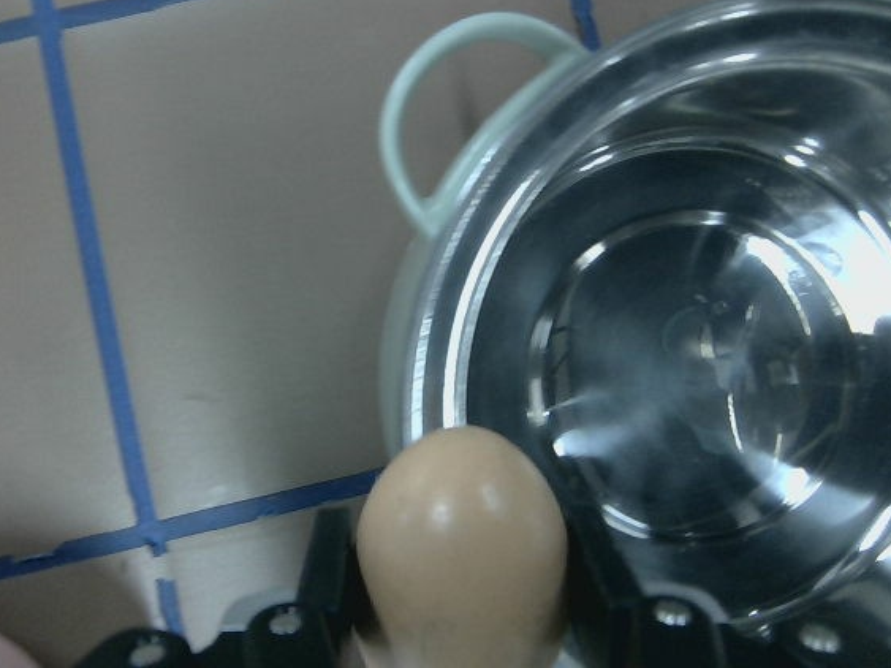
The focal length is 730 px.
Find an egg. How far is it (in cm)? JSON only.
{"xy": [462, 532], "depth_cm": 13.2}
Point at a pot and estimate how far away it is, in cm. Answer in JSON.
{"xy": [649, 284], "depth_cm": 30.0}
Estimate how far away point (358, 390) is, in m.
0.335
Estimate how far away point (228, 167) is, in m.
0.336
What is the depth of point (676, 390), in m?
0.300
